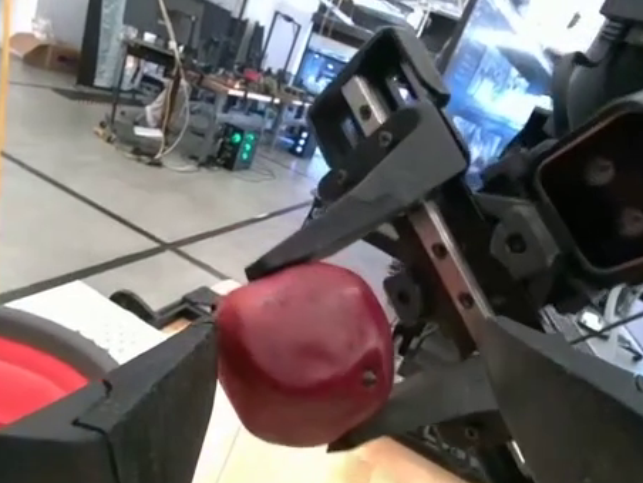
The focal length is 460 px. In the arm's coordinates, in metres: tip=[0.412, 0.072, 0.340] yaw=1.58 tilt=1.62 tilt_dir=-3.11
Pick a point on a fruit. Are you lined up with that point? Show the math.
Fruit: pixel (303, 354)
Where the gripper would land, going straight down: (349, 332)
Error right in the picture ~ -0.010 m
Error up in the picture ~ -0.007 m
Picture right, in the arm's axes = (cos(yaw), sin(yaw)) = (cos(1.58), sin(1.58)) = (-0.009, 1.000)
Picture up, in the arm's axes = (-sin(yaw), cos(yaw)) = (-1.000, -0.009)
Move = error right * picture right + error up * picture up = -0.010 * (-0.009, 1.000) + (-0.007) * (-1.000, -0.009) = (0.007, -0.010) m
Target = tip + move = (0.412, 0.072) + (0.007, -0.010) = (0.419, 0.062) m
Distance to move = sqrt(0.007**2 + (-0.010)**2) = 0.012 m
Lined up (within 0.02 m)? 0.012 < 0.02, so yes
